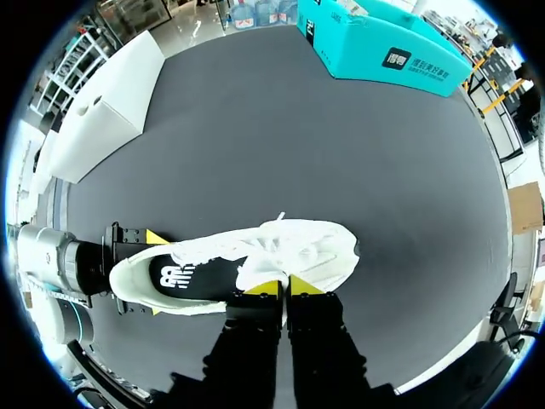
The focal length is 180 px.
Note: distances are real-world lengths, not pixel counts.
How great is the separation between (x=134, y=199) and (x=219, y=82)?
10.93 inches

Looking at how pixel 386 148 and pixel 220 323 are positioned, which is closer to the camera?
pixel 220 323

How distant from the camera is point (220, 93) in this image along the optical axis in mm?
267

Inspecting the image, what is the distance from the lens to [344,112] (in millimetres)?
260

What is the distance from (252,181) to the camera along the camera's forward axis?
0.800ft

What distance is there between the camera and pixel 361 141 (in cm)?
25.2

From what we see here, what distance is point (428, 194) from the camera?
24.1cm

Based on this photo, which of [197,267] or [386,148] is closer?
[197,267]

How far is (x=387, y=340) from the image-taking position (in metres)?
0.206

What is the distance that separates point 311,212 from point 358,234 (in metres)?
0.074

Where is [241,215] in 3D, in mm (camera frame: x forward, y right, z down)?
(238, -60, 7)

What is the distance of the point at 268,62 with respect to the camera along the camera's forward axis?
278 millimetres

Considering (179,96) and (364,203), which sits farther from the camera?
(179,96)

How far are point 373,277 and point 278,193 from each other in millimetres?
183

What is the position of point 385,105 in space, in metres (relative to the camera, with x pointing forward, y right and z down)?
(0.264, 0.194, -0.203)

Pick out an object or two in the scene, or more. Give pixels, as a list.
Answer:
- tongue (256, 271)
- laces (294, 235)

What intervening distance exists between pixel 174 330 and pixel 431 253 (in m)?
0.465

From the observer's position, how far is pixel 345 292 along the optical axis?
0.728 feet
